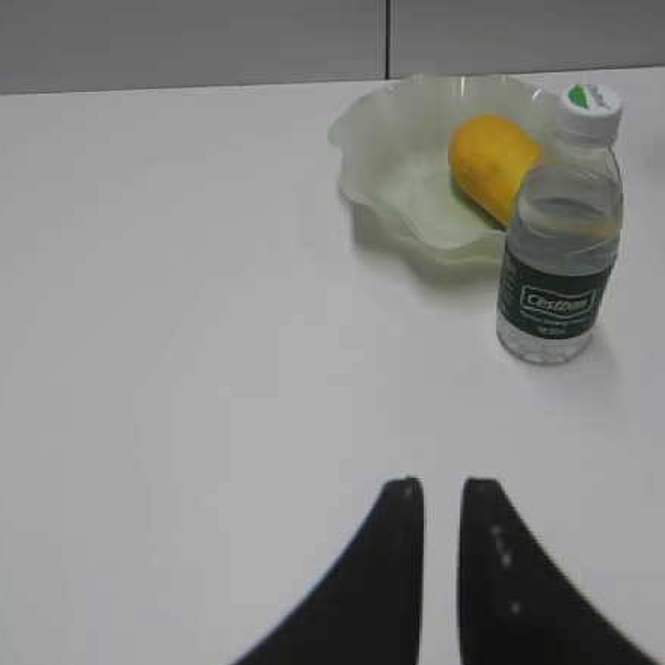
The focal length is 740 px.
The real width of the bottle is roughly 0.06 m.
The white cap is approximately 0.03 m in width.
